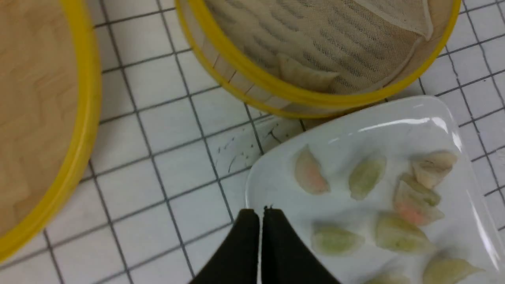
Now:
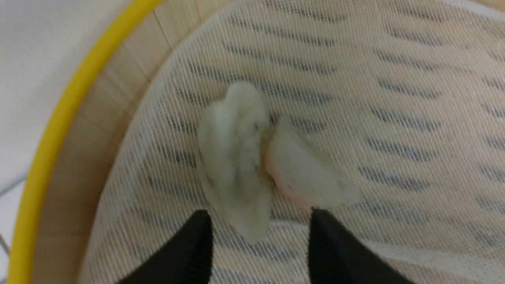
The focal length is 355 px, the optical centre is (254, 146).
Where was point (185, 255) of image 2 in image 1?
on the gripper
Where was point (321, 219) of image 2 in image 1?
on the gripper
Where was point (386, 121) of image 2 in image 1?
out of view
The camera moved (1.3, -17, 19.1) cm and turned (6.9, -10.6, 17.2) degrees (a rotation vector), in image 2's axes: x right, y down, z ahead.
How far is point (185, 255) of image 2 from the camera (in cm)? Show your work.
Match in image 1: it moves with the camera, so can't triangulate
Estimated depth ≈ 8.5 cm
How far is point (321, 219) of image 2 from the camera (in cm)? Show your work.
Match in image 1: it moves with the camera, so can't triangulate
Estimated depth ≈ 10.6 cm
